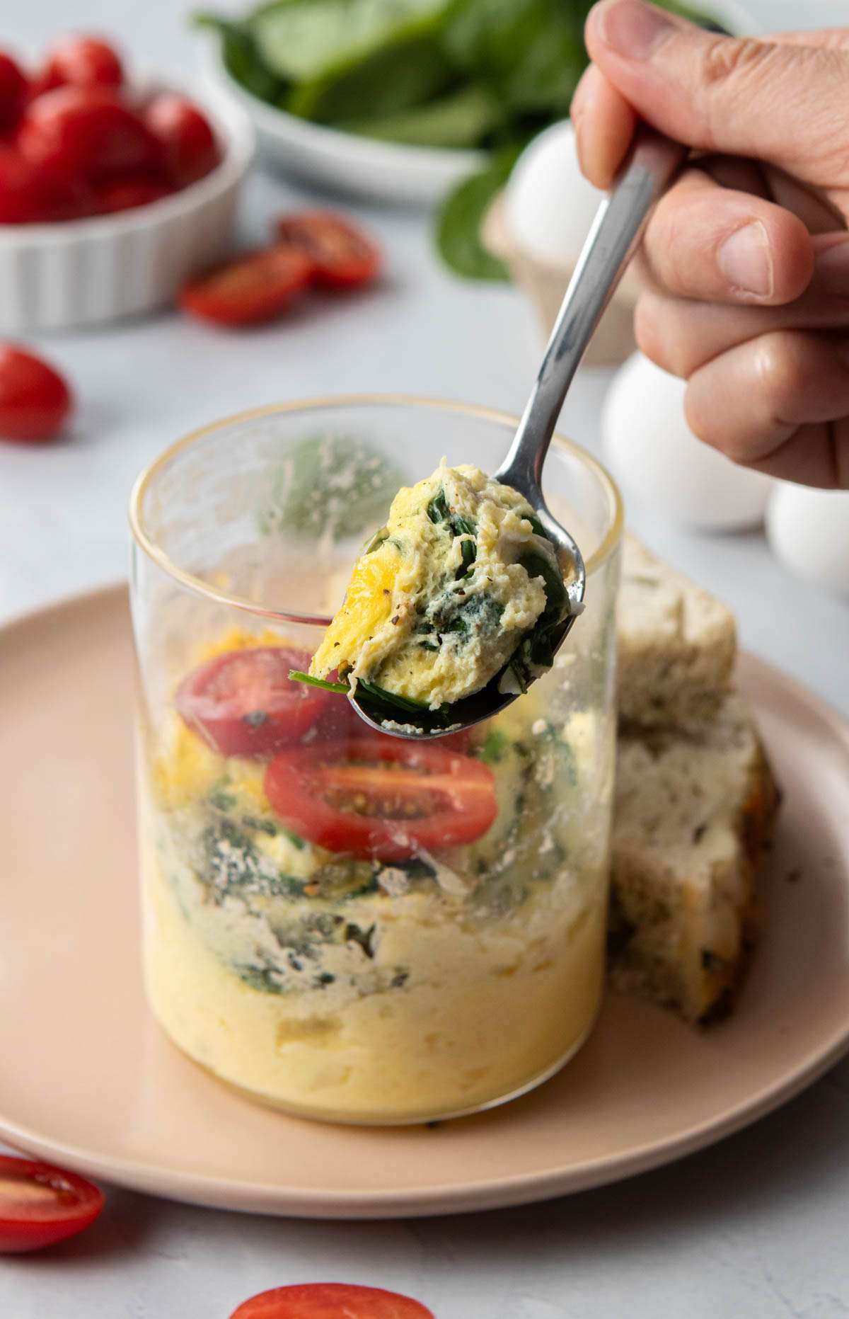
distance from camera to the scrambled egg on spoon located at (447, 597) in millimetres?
About 314 millimeters
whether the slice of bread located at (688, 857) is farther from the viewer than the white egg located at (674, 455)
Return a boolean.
False
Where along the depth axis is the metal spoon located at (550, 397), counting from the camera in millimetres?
About 348 millimeters
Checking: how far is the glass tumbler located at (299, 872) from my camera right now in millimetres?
About 335 millimeters
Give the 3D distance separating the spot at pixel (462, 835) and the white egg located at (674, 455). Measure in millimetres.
About 203 millimeters
